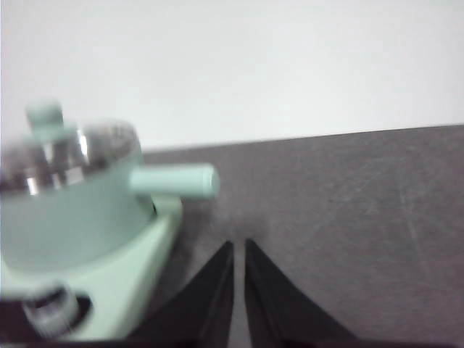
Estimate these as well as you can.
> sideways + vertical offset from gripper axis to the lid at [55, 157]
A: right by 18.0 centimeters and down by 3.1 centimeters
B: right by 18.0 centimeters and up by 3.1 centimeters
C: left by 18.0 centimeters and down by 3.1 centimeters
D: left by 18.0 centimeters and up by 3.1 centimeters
C: left by 18.0 centimeters and down by 3.1 centimeters
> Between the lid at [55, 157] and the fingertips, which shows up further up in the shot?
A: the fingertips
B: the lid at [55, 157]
B: the lid at [55, 157]
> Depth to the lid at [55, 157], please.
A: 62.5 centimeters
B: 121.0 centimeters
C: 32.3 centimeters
C: 32.3 centimeters
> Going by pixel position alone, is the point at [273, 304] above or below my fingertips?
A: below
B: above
A: below
